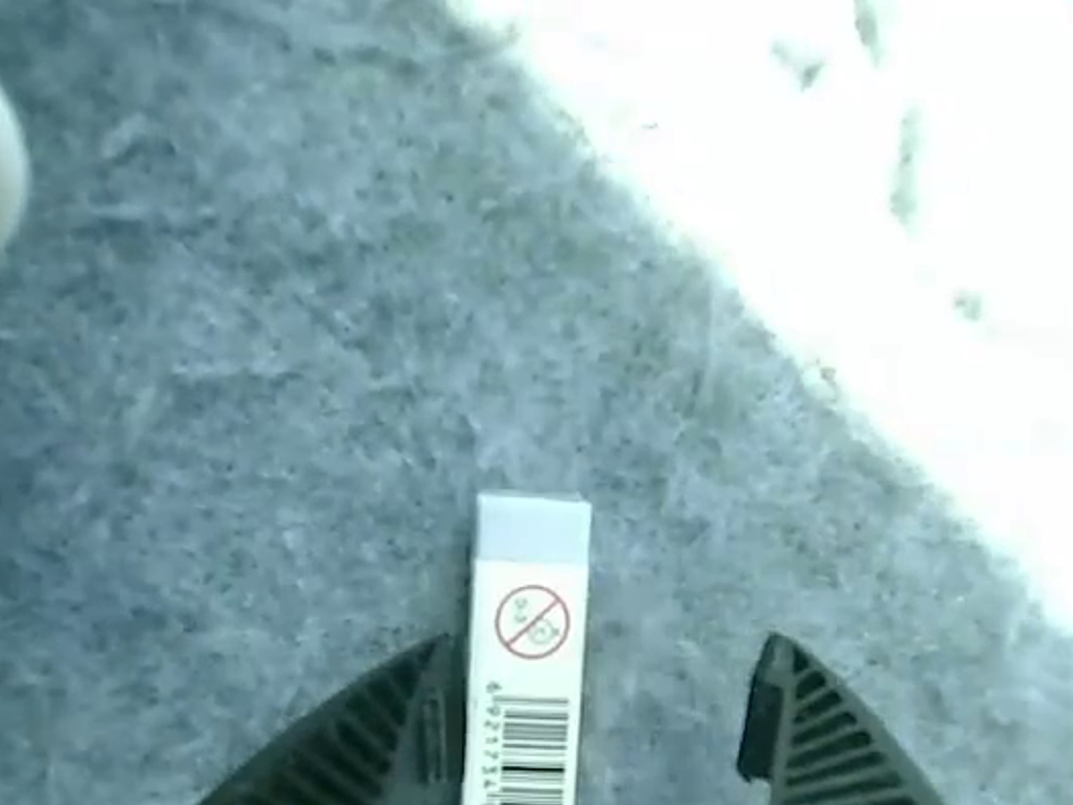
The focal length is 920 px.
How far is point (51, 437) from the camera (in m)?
0.130
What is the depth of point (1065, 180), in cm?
14.4
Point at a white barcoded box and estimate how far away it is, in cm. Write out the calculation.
Location: (532, 539)
Edges: (466, 711), (578, 717)
Size in the image = √((578 - 466)² + (717 - 711)²) = 112 px
Real size ≈ 1.6 cm
Depth = focal length · real size / size in the image = 920 · 1.6 / 112 = 13.1 cm
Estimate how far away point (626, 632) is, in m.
0.141
